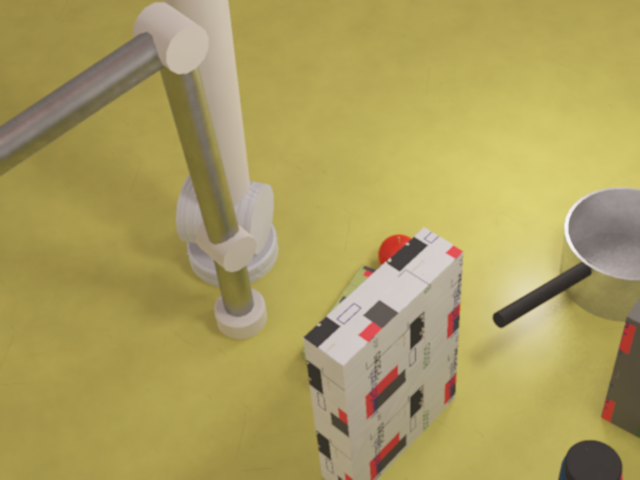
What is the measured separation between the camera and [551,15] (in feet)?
6.168

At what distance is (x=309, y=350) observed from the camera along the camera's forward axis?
3.538 feet

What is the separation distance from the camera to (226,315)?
56.26 inches

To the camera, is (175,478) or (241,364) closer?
(175,478)

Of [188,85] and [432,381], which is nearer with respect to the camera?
[188,85]

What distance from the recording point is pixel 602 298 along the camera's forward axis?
4.573 feet

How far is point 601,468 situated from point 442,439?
24.3 cm

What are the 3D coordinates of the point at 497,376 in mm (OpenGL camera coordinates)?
(238, -183, -1374)

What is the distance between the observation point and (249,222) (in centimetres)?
142.0

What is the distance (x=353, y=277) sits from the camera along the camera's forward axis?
1.475 meters

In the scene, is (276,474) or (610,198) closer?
(276,474)

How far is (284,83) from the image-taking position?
5.921 feet

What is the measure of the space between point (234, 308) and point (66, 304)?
272 mm

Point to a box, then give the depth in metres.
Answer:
[386, 359], 1.119 metres

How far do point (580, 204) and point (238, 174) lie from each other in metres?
0.484

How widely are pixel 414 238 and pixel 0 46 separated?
111.8 cm

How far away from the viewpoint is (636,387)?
123.3 centimetres

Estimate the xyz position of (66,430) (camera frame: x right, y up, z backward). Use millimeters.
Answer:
(-337, -254, -1364)
